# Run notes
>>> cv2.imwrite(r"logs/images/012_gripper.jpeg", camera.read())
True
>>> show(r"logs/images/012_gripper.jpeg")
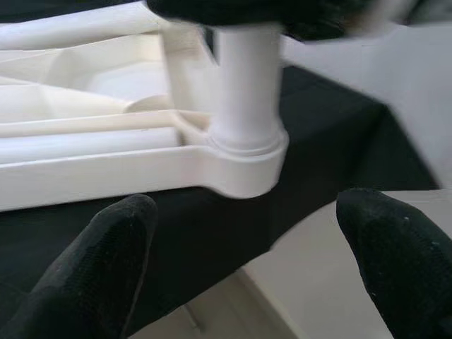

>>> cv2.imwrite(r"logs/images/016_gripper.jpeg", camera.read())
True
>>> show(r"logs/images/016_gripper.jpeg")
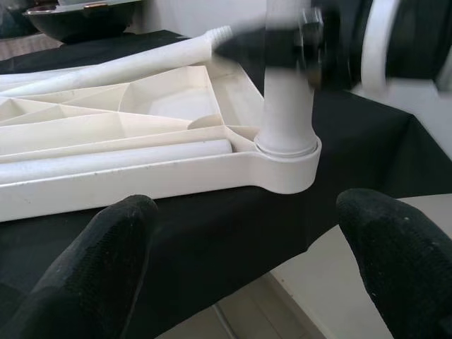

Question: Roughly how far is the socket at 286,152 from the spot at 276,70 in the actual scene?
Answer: About 6.7 cm, straight-line.

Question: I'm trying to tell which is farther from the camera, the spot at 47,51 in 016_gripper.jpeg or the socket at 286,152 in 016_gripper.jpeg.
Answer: The spot at 47,51 in 016_gripper.jpeg sits farther back.

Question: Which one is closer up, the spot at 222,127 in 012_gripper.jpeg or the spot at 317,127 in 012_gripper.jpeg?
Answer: The spot at 222,127 in 012_gripper.jpeg, by the look of it.

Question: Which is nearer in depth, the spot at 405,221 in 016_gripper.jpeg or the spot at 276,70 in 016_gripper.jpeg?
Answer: The spot at 405,221 in 016_gripper.jpeg is the nearer one.

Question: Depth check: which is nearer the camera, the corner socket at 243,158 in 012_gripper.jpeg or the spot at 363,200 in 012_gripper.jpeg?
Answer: The nearer one is the spot at 363,200 in 012_gripper.jpeg.

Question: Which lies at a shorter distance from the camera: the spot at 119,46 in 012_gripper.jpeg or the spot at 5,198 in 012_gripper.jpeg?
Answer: Looks like the spot at 5,198 in 012_gripper.jpeg.

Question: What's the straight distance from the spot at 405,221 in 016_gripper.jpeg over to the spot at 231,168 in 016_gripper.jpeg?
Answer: The distance is about 18.8 cm.

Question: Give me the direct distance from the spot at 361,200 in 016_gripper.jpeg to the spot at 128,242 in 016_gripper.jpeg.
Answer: roughly 6.8 cm

